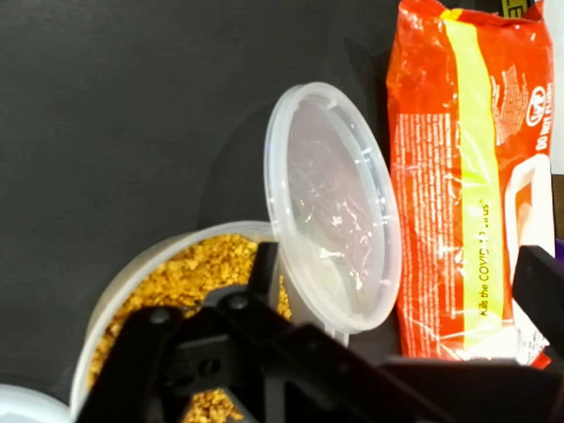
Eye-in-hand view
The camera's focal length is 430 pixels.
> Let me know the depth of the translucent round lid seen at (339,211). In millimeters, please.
The translucent round lid seen at (339,211) sits about 224 millimeters away.
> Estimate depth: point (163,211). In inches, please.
7.5 inches.
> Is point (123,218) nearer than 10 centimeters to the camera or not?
no
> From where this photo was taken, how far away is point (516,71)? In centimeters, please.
23.3 centimeters from the camera.
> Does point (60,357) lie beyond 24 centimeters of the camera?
no
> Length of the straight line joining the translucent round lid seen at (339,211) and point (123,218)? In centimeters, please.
I'd say 10.3 centimeters.
